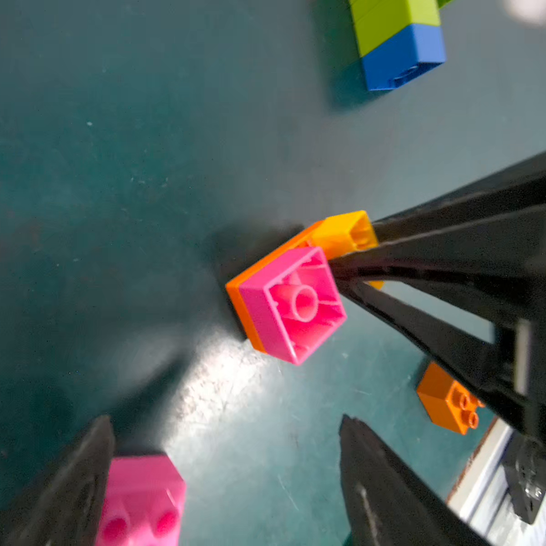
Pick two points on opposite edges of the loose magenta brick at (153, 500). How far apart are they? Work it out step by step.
Physical size ≈ 2.5 cm
Edges: (104, 500), (185, 500)
Size in pixels = 185 - 104 = 81 px
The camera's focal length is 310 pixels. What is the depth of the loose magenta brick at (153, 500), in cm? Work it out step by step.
Depth = focal length * physical size / size in pixels = 310 * 2.5 / 81 = 9.6 cm
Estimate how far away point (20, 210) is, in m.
0.09
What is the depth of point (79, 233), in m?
0.10
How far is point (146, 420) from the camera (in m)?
0.11
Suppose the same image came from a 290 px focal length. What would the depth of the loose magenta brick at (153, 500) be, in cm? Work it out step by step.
Depth = focal length * physical size / size in pixels = 290 * 2.5 / 81 = 9.0 cm
